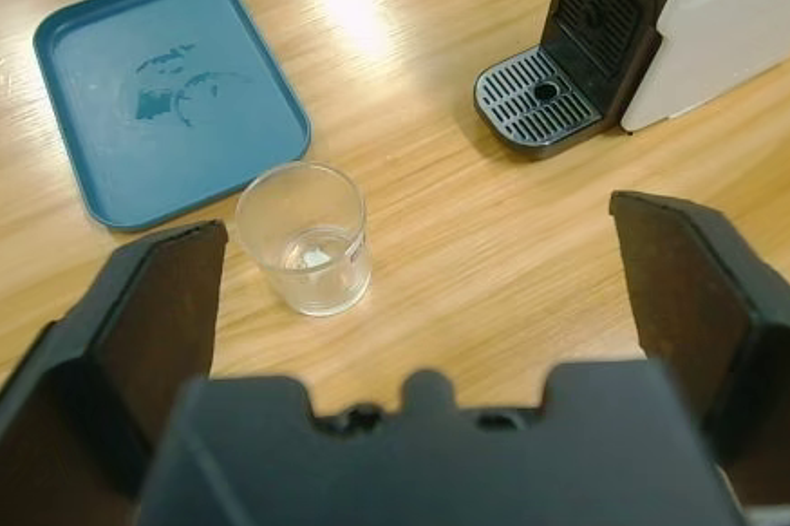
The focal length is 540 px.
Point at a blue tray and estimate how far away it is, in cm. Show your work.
Location: (174, 102)
Endpoints: (62, 134), (268, 52)
Apparent span = √((268 - 62)² + (134 - 52)²) = 222 px
Actual span ≈ 17.2 cm
Depth = focal length · actual span / apparent span = 540 · 17.2 / 222 = 41.8 cm
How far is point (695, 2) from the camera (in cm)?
30.5
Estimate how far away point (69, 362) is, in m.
0.07
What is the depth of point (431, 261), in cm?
37.9
